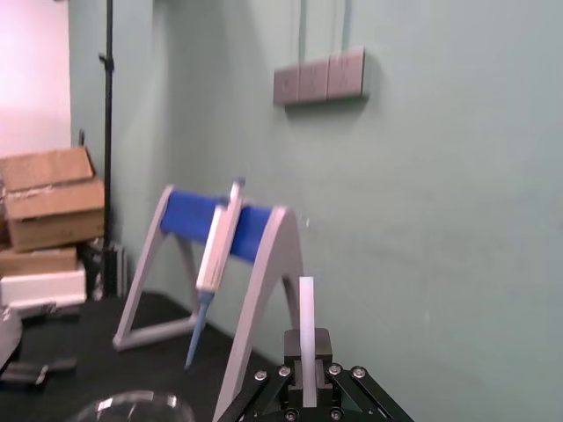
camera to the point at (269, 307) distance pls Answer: 95 centimeters
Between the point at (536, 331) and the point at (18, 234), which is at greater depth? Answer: The point at (18, 234)
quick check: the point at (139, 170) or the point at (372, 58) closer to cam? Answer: The point at (372, 58)
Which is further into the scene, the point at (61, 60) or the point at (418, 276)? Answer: The point at (61, 60)
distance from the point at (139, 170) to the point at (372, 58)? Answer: 119 centimeters
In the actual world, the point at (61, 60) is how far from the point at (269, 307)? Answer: 229 centimeters
